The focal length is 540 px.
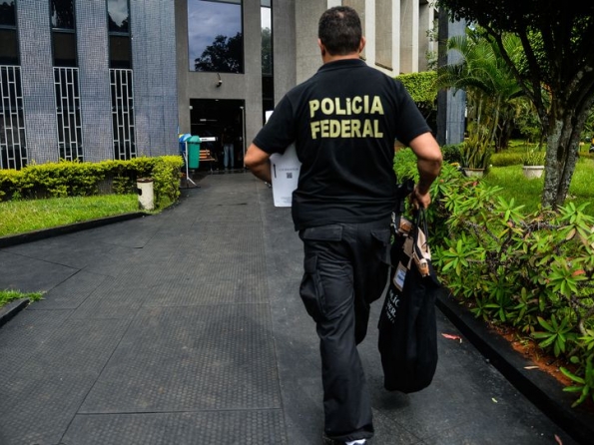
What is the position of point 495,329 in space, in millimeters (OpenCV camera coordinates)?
(1462, 790, 4017)

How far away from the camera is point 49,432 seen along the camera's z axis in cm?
291

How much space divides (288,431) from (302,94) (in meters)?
1.78

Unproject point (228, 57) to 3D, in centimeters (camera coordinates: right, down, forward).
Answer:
(-253, -606, 1997)

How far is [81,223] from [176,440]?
6.47m

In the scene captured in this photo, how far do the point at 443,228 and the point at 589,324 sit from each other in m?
2.28

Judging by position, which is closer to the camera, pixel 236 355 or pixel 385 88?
pixel 385 88

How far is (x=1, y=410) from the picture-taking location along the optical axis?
3149 mm

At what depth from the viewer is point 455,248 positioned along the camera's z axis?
4360 mm

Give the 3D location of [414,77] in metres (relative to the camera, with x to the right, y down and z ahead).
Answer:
(4.88, -6.02, 22.59)

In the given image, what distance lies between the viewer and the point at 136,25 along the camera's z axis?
13.0m

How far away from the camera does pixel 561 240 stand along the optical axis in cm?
329

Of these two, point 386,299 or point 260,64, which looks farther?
point 260,64

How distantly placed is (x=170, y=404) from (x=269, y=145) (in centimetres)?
165

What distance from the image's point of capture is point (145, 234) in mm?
8251

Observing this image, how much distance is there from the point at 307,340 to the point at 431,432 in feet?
4.68

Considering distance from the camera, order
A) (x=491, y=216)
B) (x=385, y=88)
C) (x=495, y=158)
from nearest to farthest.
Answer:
(x=385, y=88)
(x=491, y=216)
(x=495, y=158)

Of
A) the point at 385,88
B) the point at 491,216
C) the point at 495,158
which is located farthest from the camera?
the point at 495,158

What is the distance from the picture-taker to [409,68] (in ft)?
87.7

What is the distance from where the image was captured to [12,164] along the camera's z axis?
40.5 ft

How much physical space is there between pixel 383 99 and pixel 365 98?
88 millimetres

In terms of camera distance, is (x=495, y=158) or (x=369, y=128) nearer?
(x=369, y=128)

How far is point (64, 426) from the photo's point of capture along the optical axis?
297 centimetres
